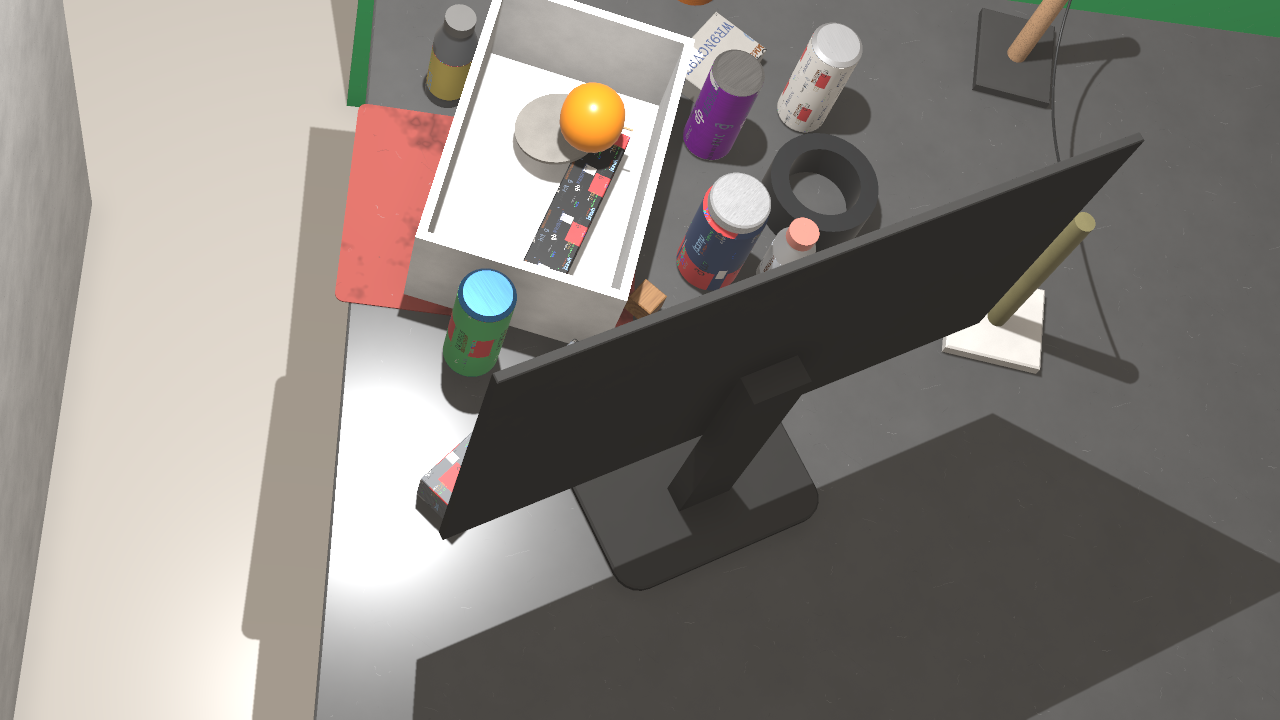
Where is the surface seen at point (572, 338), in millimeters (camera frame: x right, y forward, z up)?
(-65, 1724, 21)

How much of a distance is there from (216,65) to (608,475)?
124.1 centimetres

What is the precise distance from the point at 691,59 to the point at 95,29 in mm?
1140

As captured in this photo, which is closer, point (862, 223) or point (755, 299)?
point (755, 299)

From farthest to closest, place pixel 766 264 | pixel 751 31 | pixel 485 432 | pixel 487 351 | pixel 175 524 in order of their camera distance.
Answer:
pixel 175 524 → pixel 751 31 → pixel 766 264 → pixel 487 351 → pixel 485 432

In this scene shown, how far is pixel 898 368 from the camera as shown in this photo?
1802 mm

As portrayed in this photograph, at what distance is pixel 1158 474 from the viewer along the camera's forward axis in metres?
1.816

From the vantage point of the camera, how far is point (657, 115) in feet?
6.043

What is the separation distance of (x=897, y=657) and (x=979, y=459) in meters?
0.228

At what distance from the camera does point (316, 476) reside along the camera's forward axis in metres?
2.411

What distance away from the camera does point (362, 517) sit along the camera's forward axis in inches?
64.00

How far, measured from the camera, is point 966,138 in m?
1.933

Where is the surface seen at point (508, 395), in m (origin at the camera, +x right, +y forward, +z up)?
(-0.089, 1.212, -0.024)

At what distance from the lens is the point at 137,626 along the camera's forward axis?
228.3 cm

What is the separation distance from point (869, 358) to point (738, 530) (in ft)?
0.707

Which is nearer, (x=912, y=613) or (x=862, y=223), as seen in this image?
(x=912, y=613)

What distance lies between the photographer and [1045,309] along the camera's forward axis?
1.867 m
